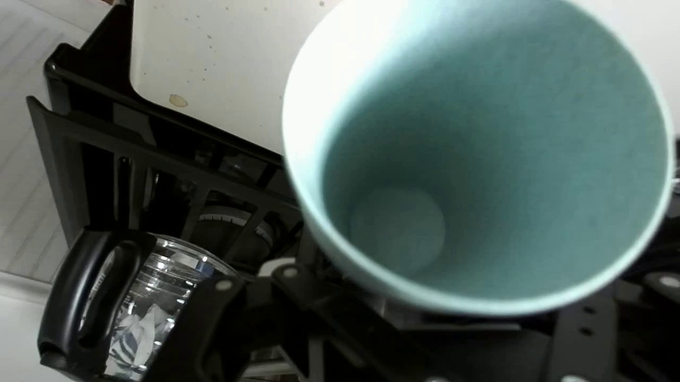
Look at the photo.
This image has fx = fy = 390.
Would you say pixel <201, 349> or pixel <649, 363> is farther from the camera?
pixel <649, 363>
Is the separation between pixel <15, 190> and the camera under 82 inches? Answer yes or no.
yes
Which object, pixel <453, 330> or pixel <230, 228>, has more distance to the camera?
pixel <230, 228>
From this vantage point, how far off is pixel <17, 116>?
approx. 45.9 inches
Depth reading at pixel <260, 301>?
approx. 4.4 inches
